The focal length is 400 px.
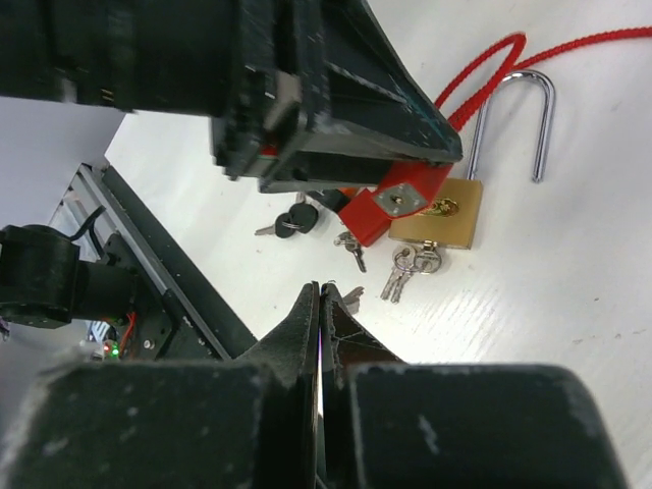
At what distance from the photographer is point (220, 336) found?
14.90 inches

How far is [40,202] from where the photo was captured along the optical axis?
64.5 centimetres

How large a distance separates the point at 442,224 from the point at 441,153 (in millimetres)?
97

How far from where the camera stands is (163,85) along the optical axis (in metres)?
0.137

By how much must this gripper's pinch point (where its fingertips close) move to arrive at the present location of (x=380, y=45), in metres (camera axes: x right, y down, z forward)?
(0.024, -0.098, 0.011)

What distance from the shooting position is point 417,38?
32.8cm

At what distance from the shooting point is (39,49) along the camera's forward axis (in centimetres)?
11.9

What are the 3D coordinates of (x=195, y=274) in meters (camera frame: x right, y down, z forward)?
(-0.139, 0.031, 0.422)

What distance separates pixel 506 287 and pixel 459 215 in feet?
0.175

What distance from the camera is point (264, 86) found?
12.2 cm

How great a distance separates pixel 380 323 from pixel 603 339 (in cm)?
13.3

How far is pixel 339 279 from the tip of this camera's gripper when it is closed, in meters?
0.165

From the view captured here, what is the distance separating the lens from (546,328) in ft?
0.742

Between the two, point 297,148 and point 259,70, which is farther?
point 297,148

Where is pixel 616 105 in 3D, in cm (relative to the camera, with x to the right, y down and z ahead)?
(17.3, -8.3, 23.3)

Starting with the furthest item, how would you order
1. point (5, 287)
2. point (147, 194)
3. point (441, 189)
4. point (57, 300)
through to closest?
point (147, 194) → point (57, 300) → point (5, 287) → point (441, 189)

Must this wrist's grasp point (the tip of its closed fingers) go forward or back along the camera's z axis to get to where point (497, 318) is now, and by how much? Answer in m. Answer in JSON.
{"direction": "forward", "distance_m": 0.093}

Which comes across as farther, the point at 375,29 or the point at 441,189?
the point at 441,189

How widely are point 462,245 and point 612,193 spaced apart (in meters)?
0.087

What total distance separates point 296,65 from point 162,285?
36.8 centimetres

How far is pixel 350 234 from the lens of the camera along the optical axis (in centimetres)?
30.2

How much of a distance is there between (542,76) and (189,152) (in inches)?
14.91

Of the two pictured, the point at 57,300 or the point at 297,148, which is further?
the point at 57,300

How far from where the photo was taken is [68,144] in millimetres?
627

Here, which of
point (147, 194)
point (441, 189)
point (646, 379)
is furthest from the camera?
point (147, 194)

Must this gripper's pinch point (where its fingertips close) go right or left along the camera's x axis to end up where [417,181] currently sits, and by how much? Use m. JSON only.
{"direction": "right", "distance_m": 0.042}

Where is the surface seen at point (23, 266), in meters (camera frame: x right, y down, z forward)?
(-0.263, 0.018, 0.342)
